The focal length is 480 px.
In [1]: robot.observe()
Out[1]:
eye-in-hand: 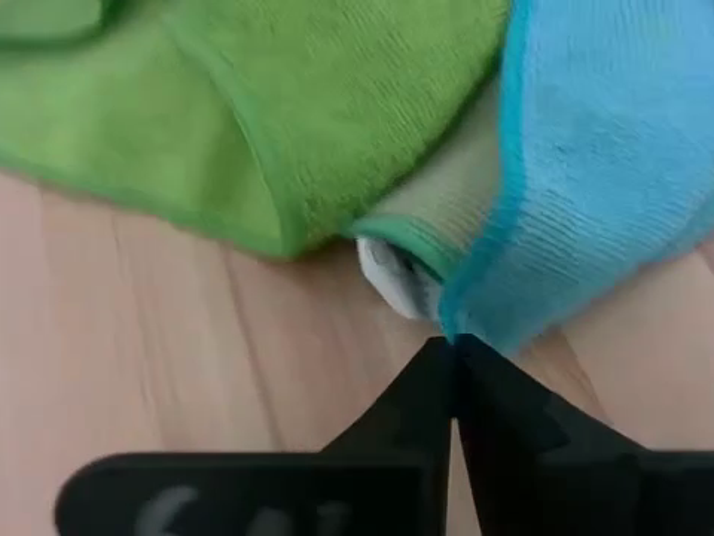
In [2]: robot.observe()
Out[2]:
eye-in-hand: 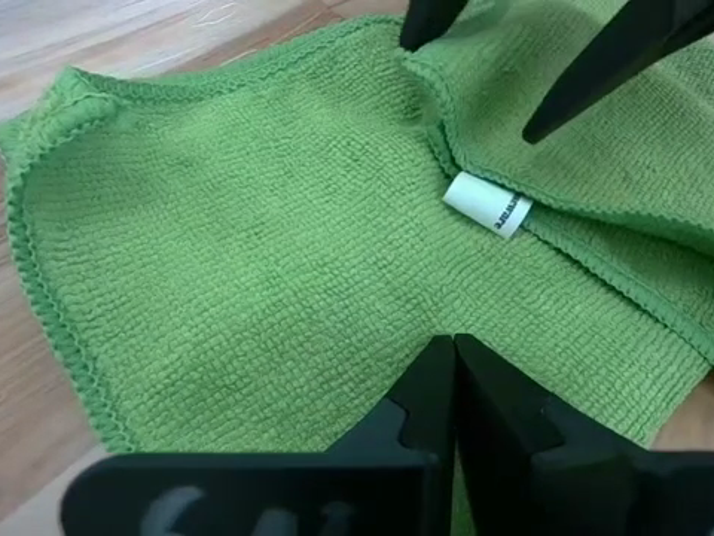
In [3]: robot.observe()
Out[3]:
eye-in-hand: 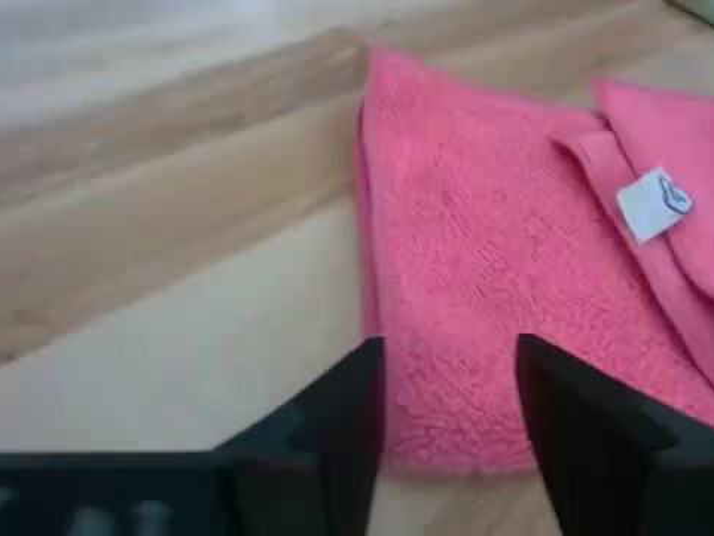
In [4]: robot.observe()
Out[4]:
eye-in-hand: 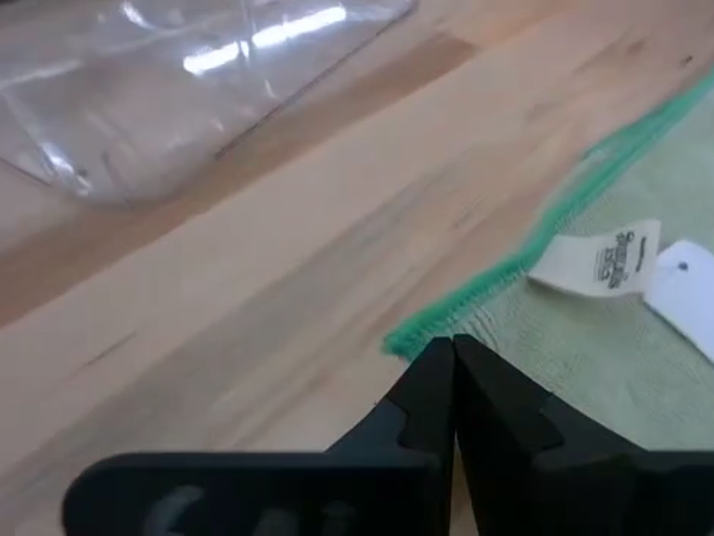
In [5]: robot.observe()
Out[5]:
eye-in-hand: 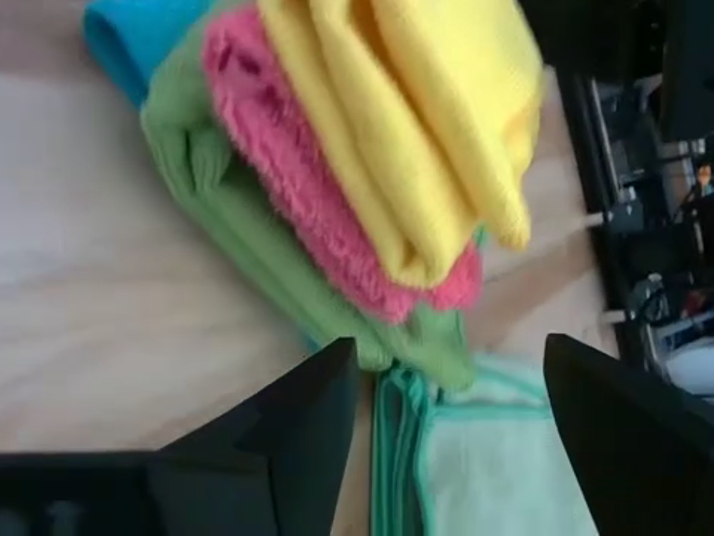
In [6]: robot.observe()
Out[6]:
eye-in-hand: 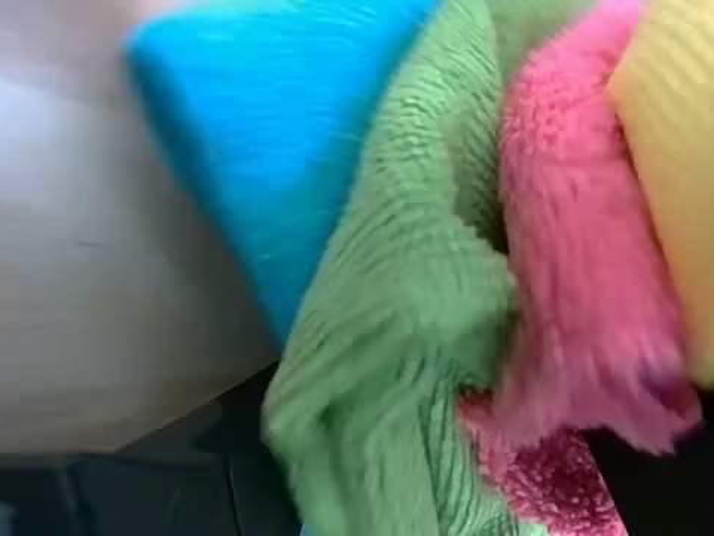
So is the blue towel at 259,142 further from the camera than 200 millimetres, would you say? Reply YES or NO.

NO

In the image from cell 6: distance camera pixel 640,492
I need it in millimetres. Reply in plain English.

It's roughly 73 millimetres from the lens.

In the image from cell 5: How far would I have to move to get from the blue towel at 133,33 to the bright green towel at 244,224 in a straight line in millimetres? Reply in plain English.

I'd say 61 millimetres.

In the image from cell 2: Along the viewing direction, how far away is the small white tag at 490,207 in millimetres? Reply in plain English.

It's roughly 123 millimetres from the lens.

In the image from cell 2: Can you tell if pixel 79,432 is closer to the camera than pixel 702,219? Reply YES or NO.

YES

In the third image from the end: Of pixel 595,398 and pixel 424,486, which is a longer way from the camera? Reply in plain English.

Pixel 595,398 lies farther out.

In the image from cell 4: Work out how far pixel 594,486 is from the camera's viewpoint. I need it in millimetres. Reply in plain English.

The camera is 40 millimetres from pixel 594,486.

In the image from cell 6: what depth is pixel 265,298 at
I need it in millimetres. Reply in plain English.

About 78 millimetres from the camera.

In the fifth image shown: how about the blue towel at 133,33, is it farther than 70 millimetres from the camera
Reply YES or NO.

YES

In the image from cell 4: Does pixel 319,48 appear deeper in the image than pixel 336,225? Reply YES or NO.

YES

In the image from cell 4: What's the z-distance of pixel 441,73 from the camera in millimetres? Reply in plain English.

It's 237 millimetres away.

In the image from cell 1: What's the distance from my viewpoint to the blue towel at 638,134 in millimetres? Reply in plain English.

102 millimetres or so.

